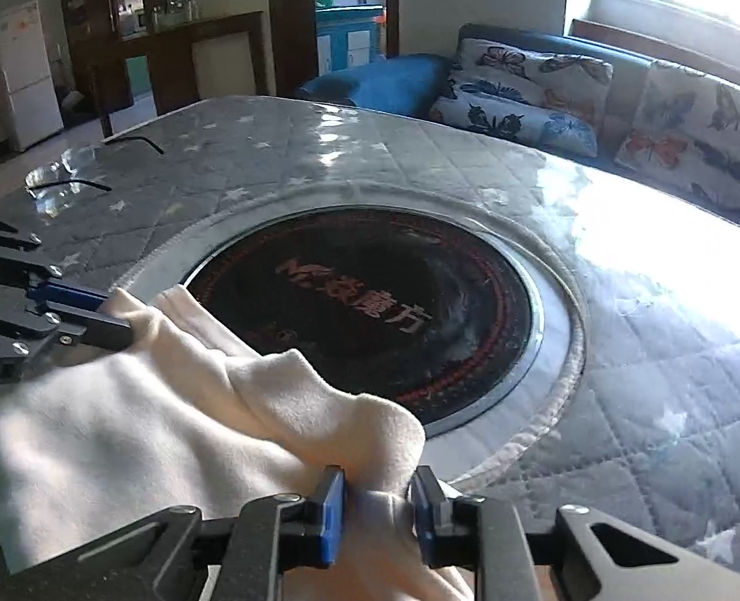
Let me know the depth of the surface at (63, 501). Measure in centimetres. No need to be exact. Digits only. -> 14
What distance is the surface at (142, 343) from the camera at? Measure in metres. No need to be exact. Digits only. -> 0.22
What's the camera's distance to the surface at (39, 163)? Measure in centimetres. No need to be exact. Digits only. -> 299
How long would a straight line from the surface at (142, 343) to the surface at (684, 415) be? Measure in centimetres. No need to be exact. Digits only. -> 29
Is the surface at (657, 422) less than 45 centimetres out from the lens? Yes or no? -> Yes.
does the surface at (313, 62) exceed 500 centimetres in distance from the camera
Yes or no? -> No.
